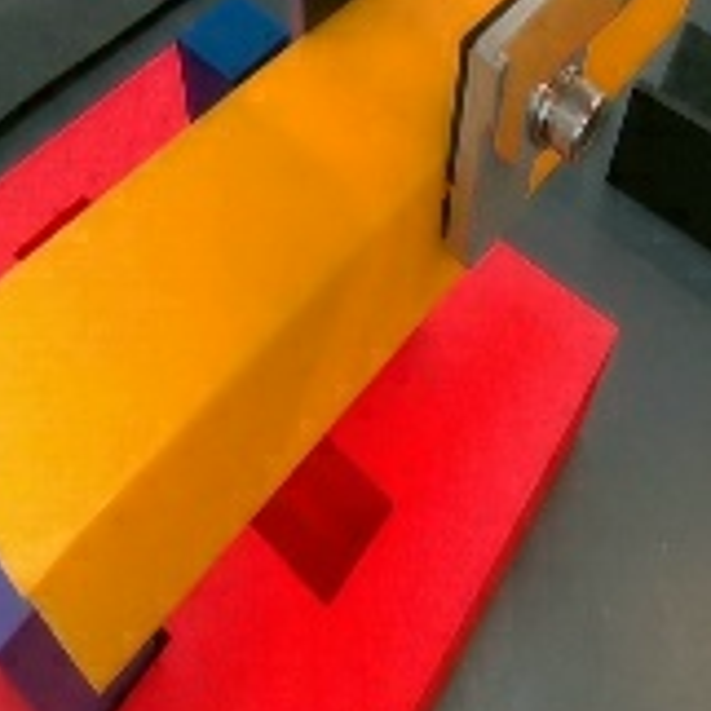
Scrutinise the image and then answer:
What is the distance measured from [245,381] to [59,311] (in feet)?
0.098

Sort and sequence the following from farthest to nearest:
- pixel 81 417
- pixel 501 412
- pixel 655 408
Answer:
pixel 655 408 > pixel 501 412 > pixel 81 417

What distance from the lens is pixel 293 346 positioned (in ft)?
0.358

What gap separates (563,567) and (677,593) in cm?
4.4

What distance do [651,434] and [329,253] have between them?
23.6 centimetres

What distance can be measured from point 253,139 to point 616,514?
220 millimetres

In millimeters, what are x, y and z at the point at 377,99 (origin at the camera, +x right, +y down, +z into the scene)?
(4, -36, 128)

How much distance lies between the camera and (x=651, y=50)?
0.182 meters

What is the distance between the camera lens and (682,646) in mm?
262

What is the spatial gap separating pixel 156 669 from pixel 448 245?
13.2 cm

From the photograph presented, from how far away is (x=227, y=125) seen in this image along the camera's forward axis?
124 mm

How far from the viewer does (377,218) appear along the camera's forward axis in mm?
115

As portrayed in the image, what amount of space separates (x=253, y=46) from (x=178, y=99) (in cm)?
8.4

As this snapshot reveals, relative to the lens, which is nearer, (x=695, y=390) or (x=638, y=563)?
(x=638, y=563)

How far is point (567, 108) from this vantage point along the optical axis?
104 millimetres

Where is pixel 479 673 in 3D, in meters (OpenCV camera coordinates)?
(0.045, 0.086, 0.257)

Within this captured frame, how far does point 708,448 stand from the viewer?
0.300m

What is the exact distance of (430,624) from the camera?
0.690 ft

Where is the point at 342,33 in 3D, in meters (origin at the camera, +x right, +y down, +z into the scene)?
(-0.003, -0.049, 0.136)

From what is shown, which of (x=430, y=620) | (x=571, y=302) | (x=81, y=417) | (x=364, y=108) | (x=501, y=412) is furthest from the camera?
(x=571, y=302)

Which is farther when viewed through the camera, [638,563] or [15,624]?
[638,563]

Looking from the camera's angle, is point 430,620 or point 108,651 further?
point 430,620

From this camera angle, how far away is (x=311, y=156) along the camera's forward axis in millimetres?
121
